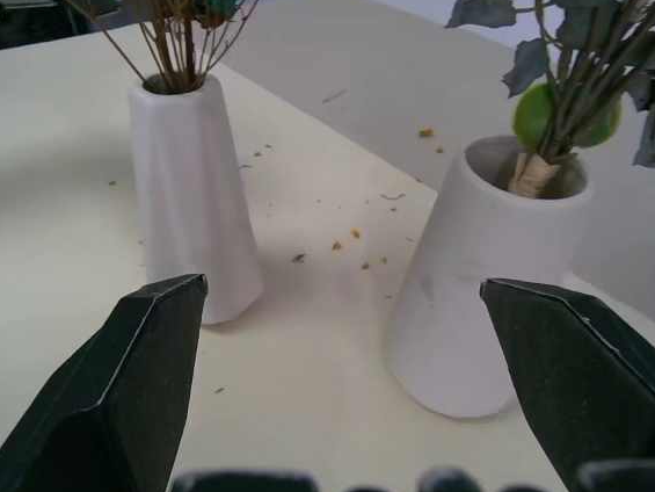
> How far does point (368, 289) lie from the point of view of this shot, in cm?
33.7 centimeters
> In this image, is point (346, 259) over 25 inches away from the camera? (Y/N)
N
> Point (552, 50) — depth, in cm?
17.8 centimeters
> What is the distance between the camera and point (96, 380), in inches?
2.3 inches
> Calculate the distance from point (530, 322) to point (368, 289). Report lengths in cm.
25.1 centimeters
